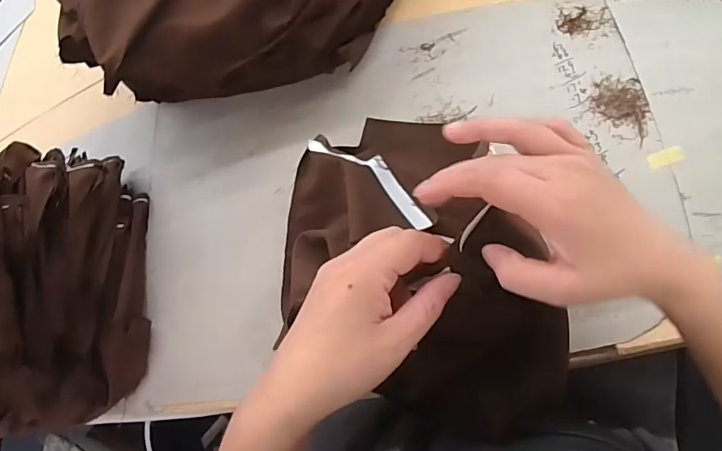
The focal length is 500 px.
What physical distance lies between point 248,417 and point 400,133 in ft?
0.956

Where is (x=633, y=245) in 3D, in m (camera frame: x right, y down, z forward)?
(0.146, 0.008, 0.242)

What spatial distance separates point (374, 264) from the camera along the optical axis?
27.5 cm

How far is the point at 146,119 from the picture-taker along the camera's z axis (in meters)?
0.572

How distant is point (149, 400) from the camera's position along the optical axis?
0.452 metres

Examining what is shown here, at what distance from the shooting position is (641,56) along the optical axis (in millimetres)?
427

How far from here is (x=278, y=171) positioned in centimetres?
49.3

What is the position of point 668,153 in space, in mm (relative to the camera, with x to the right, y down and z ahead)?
(274, -73, 389)

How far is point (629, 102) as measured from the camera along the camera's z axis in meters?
0.417

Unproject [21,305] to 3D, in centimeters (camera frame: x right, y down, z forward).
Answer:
(-27.1, 5.2, 32.7)

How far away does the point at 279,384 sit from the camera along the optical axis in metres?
0.268

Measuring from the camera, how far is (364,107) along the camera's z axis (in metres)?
0.489

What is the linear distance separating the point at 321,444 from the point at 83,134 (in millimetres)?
506

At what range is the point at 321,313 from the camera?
0.271 m
